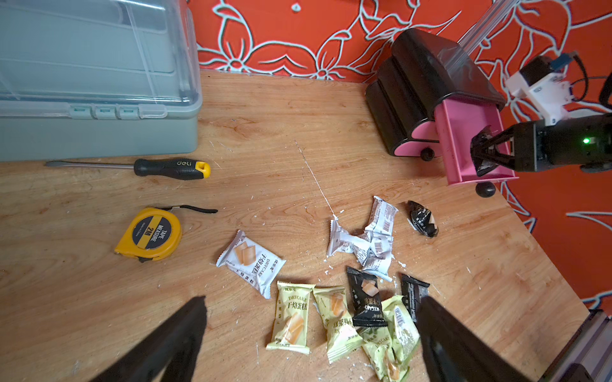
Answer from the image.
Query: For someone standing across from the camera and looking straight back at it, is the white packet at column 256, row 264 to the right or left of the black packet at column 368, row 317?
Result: Right
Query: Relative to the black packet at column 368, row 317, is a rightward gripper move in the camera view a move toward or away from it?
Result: Toward
